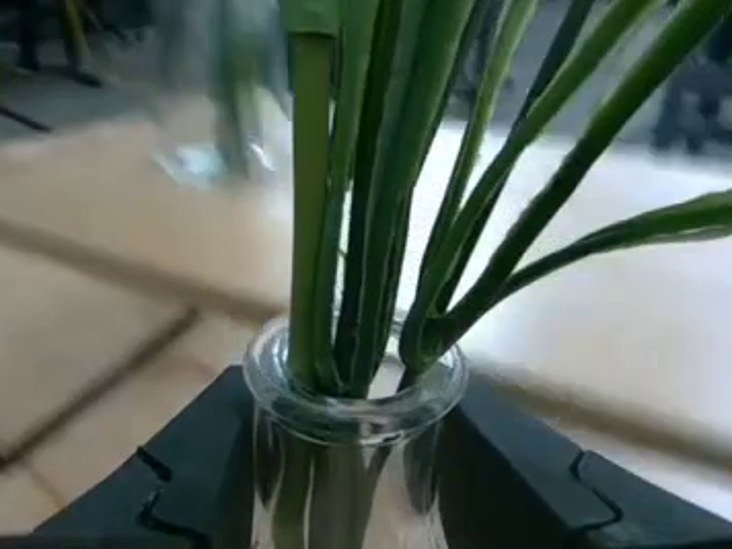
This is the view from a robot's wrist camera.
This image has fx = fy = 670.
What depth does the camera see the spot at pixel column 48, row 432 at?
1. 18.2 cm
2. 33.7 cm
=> 2.
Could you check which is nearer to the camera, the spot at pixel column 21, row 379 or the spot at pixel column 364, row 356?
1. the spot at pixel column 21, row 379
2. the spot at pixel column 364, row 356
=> 2.
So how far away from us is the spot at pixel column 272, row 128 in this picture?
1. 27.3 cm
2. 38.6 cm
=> 1.
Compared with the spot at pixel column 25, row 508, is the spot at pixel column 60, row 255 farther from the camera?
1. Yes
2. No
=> 2.
